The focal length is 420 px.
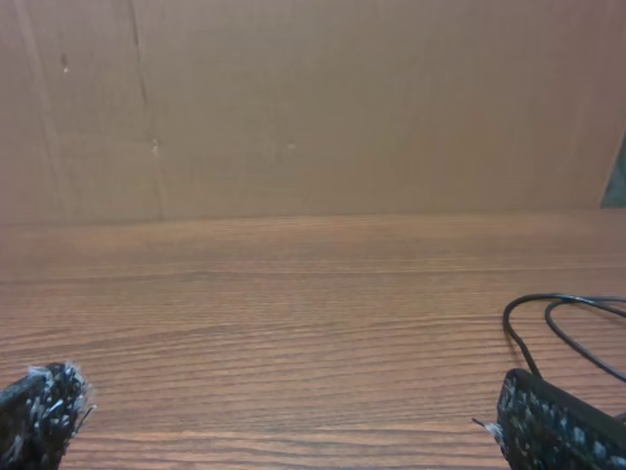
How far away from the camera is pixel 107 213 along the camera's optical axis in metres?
0.62

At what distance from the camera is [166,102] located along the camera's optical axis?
56.2 cm

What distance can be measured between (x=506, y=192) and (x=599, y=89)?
0.18m

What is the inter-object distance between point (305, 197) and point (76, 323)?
345mm

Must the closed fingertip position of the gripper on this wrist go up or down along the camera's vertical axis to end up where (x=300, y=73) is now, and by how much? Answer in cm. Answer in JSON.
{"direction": "up", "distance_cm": 24.7}

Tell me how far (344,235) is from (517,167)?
277 millimetres

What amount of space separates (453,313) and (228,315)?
8.74 inches

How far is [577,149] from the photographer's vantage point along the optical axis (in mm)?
622

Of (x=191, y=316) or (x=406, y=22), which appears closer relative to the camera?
(x=191, y=316)

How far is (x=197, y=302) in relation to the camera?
441 mm

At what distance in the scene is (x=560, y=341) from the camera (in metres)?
0.39

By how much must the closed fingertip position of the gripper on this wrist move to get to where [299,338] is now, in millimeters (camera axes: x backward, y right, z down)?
(-294, -9, 61)

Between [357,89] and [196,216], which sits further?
[196,216]

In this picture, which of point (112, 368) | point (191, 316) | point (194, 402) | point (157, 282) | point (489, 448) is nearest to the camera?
point (489, 448)

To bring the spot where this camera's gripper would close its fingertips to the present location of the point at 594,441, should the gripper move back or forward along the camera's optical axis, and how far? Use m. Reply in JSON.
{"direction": "back", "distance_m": 0.026}

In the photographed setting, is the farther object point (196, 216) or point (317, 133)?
point (196, 216)

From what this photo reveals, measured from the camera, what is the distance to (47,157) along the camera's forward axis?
58.3cm

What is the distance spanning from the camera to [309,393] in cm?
33.0

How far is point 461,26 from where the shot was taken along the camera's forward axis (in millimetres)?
540

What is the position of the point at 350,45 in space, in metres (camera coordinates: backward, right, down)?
(-0.543, 0.047, -0.244)

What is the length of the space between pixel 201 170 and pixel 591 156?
0.57 metres

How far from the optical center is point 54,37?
1.709 ft

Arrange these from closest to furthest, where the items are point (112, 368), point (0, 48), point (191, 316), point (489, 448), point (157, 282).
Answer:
point (489, 448) < point (112, 368) < point (191, 316) < point (157, 282) < point (0, 48)

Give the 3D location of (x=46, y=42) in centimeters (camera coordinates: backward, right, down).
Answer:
(-52.3, -34.3, -24.8)

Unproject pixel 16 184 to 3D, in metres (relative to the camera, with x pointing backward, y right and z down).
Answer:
(-0.597, -0.435, -0.074)

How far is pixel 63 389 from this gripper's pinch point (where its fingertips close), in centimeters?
4.8

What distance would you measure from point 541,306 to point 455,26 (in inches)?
13.98
